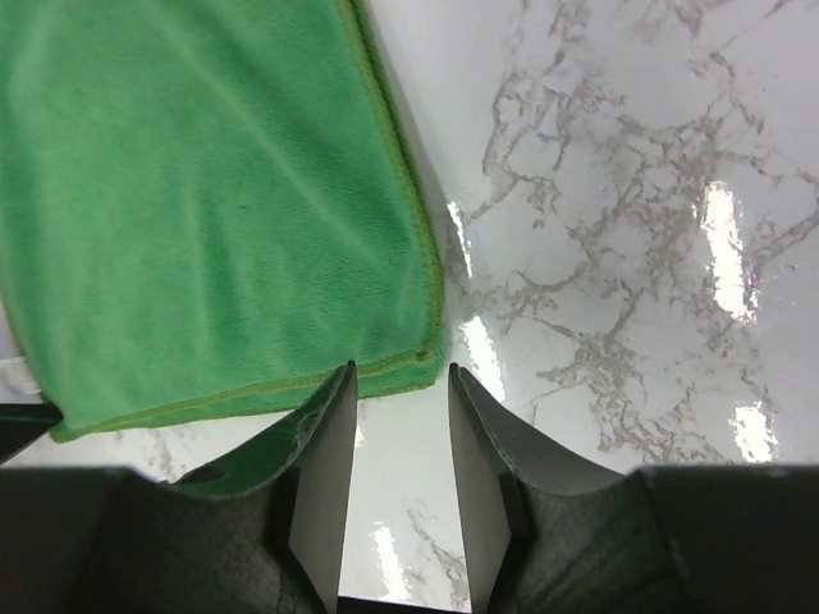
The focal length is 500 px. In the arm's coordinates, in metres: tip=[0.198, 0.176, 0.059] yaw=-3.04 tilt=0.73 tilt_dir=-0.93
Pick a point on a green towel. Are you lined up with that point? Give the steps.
Green towel: at (218, 237)
Spot straight below the gripper: (458, 330)
Gap right in the picture ≈ -0.110 m
Gap up in the picture ≈ 0.032 m
Picture right, in the arm's axes = (cos(yaw), sin(yaw)) = (cos(-3.04), sin(-3.04)) = (-0.995, -0.101)
Picture up, in the arm's axes = (-sin(yaw), cos(yaw)) = (0.101, -0.995)
Move = gap right × picture right + gap up × picture up = -0.110 × (-0.995, -0.101) + 0.032 × (0.101, -0.995) = (0.113, -0.021) m
Target = tip + move = (0.198, 0.176) + (0.113, -0.021) = (0.311, 0.155) m
Distance to move = √(0.113² + (-0.021)²) = 0.115 m
Lined up (within 0.02 m)? 0.115 ≥ 0.02, so no
